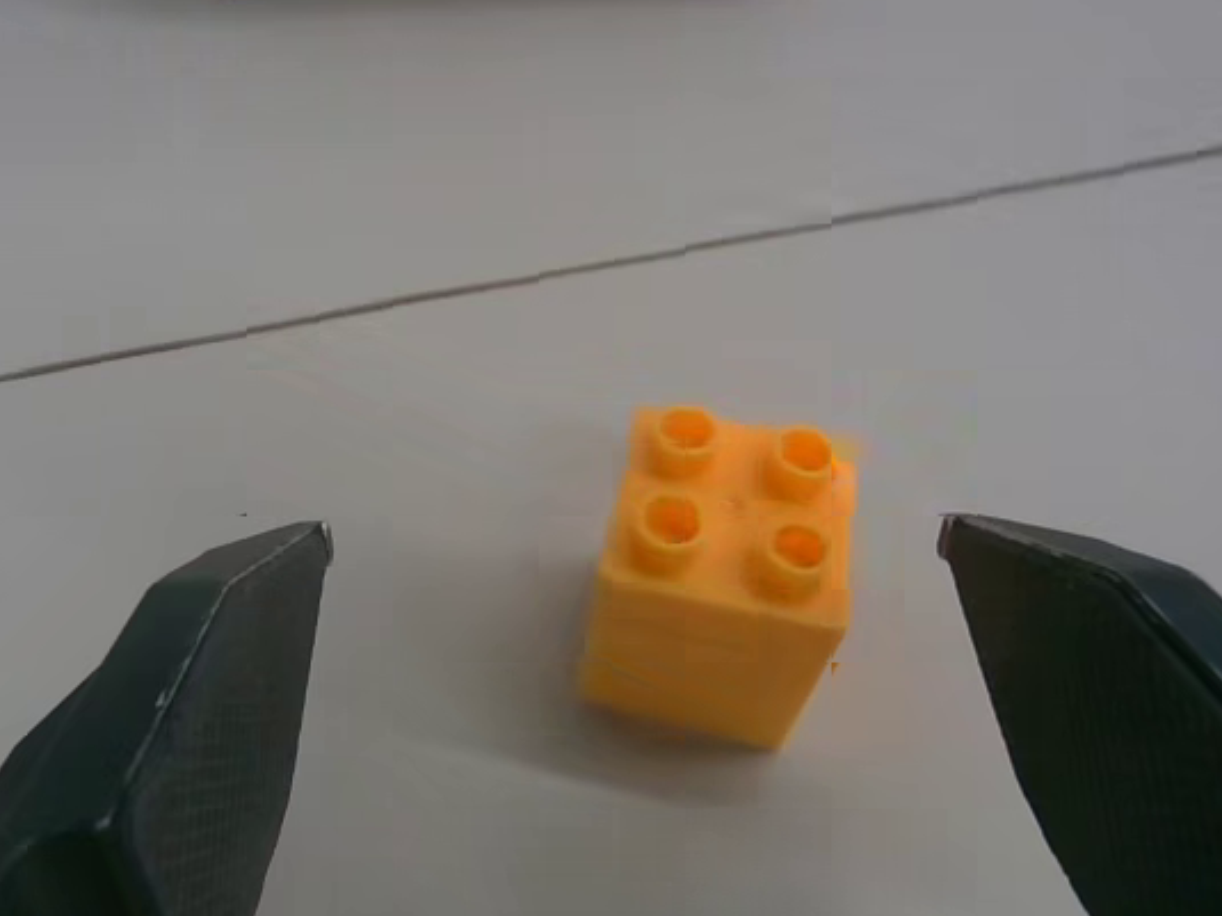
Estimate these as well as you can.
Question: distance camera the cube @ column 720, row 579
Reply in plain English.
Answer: Estimated at 0.106 m.

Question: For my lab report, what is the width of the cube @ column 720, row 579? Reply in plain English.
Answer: It's about 0.029 m across.

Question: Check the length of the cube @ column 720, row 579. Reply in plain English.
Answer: 0.043 m.

